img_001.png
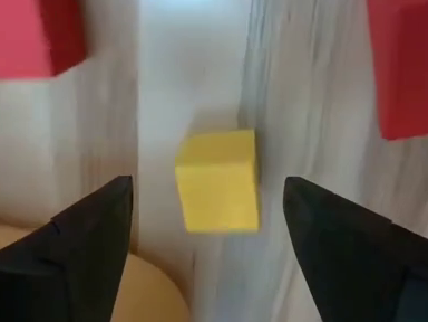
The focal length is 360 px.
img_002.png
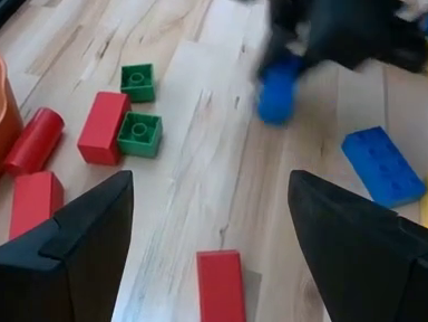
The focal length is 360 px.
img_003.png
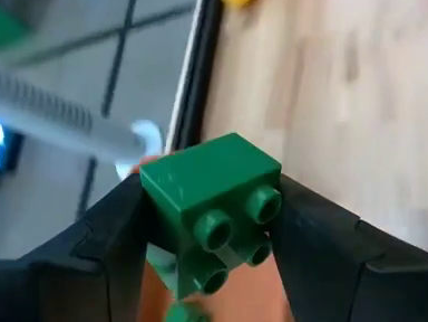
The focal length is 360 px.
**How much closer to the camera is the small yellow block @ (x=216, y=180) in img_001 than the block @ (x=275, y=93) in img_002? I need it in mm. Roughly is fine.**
185 mm

